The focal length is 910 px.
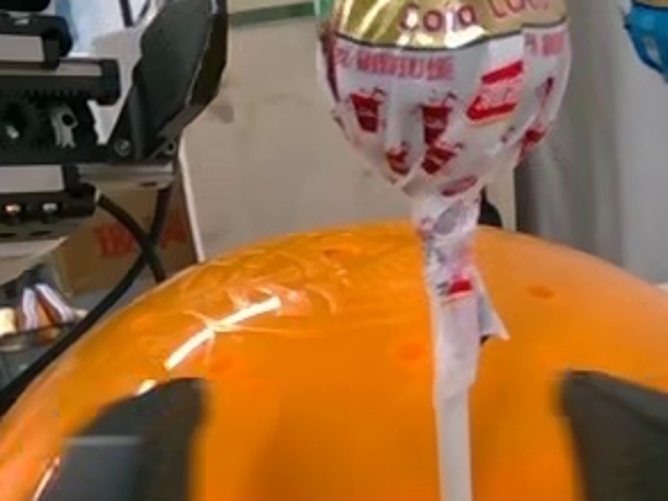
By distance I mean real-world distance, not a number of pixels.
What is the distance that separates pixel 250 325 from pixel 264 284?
0.58 inches

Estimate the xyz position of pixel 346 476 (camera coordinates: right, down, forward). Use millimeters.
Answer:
(2, 31, 122)

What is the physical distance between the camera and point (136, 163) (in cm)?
26.9

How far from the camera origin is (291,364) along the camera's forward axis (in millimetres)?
136

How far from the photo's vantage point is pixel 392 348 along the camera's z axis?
13.5 centimetres

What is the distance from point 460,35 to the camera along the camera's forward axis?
102 mm

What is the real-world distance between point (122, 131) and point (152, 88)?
1.7cm

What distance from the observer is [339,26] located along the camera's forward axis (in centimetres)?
10.7

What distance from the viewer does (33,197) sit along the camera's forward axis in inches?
10.11

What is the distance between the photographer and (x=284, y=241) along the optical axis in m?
0.186

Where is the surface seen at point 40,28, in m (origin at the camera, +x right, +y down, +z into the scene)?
(-0.086, -0.064, 0.268)

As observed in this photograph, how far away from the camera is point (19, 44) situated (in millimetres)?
261

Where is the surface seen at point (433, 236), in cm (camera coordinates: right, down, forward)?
(1.2, -0.1, 10.7)

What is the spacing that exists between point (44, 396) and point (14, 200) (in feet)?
0.349

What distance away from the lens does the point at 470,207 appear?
0.356 ft

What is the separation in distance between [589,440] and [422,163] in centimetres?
3.7
